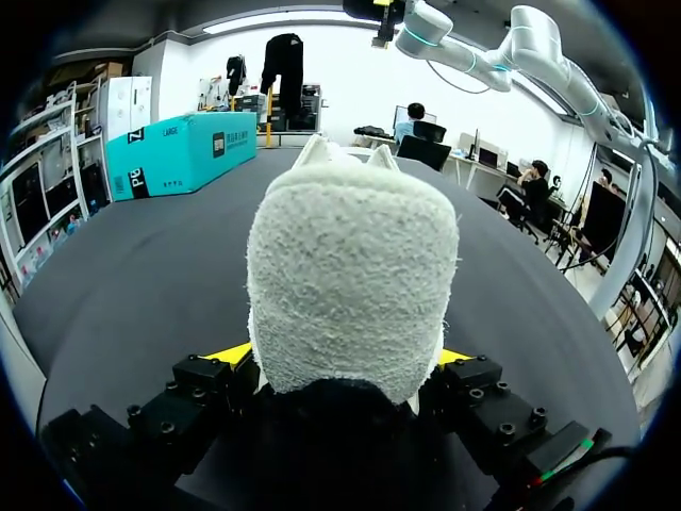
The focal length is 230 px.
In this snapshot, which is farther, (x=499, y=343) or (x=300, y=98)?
(x=300, y=98)

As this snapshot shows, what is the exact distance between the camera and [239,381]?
72 millimetres

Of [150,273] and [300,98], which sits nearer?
[150,273]

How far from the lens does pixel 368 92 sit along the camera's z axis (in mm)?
2399

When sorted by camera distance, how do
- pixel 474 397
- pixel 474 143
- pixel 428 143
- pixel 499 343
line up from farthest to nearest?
1. pixel 474 143
2. pixel 428 143
3. pixel 499 343
4. pixel 474 397

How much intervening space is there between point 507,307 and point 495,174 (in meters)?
3.459

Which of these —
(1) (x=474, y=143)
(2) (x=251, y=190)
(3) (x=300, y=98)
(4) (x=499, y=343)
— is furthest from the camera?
(1) (x=474, y=143)

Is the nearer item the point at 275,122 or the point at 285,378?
the point at 285,378

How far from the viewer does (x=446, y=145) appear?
1.548 metres

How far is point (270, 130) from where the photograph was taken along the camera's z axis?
2313mm

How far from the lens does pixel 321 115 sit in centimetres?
256.6

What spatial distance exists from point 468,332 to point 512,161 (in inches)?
172.06

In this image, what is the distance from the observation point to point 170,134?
0.901 feet

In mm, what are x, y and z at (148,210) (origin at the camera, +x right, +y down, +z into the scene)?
(-341, -91, 288)

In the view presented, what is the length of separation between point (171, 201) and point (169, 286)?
0.260 meters

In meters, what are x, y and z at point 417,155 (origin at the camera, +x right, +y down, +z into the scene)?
(0.684, -0.911, 1.717)

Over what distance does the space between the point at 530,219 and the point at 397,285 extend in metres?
3.777

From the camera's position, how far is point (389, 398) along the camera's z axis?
62 mm

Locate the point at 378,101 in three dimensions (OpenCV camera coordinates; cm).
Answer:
(53.9, -217.4, 247.8)

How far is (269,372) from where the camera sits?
0.062 metres

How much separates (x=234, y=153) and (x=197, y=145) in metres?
0.184

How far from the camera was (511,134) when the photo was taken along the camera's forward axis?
2572 mm

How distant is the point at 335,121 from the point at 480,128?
2309mm
